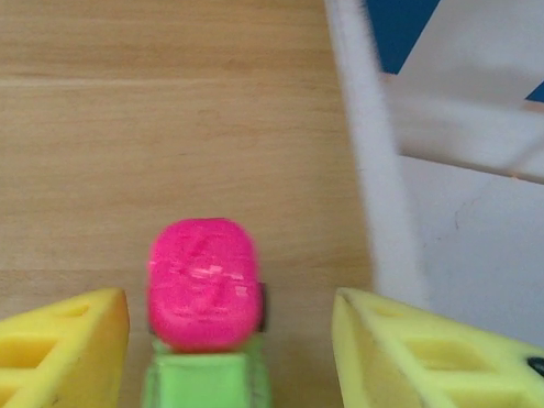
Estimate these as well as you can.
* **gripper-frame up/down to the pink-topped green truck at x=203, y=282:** 0.6 cm up
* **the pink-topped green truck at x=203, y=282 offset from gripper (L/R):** 0.6 cm to the left
